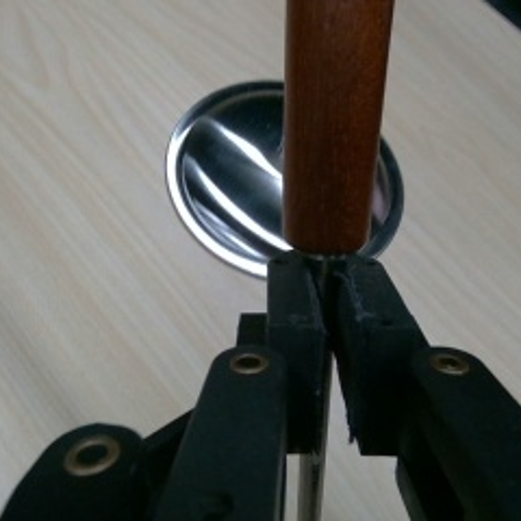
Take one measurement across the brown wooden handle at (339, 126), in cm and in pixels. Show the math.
Actual size ≈ 1.7 cm
Edges: (286, 125), (379, 128)
Size in the image = √((379 - 286)² + (128 - 125)²) = 93 px
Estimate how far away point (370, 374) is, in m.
0.075
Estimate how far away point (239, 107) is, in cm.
30.5
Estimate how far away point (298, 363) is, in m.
0.076
